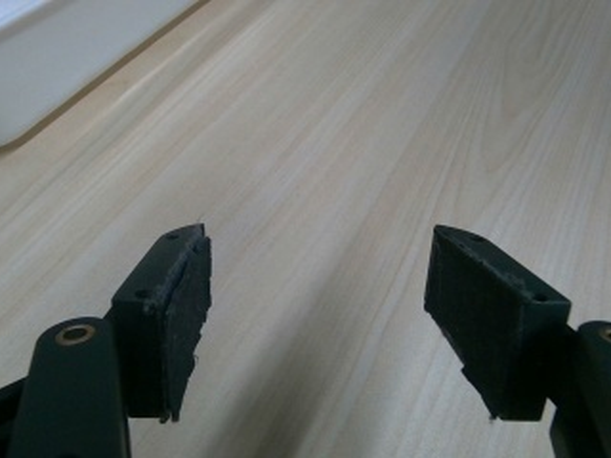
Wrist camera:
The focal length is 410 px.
The estimated depth of the point at column 359, row 186 from the camera is 18 centimetres.
Comparing the point at column 543, row 247 with the point at column 411, row 352, the nearer to the camera is the point at column 411, row 352.
Between the point at column 79, row 401 and the point at column 359, row 186, the distance is 15 centimetres.
Taking depth into account, the point at column 165, row 94 and the point at column 231, row 271 are 10 centimetres apart.
Along the camera's viewing axis, the point at column 79, row 401 is 5 centimetres out.
The segment joining the point at column 543, row 247 and the point at column 138, row 392 has a length of 17 centimetres.
